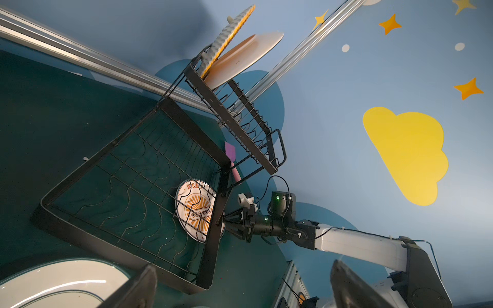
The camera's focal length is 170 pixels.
How much do the fingers need to go left or right to get in line with the plate at pixel 196,195? No need to be exact. 13 cm to the left
For alignment with the dish rack at pixel 233,121, is a left correction of the hand required? Yes or no? yes
With 20 cm more along my pointing direction, would I still be short of the plate at pixel 196,195? Yes or no? yes
Compute the distance along the gripper's forward axis from the finger tips to the dish rack at pixel 233,121. No need to be exact. around 27 cm
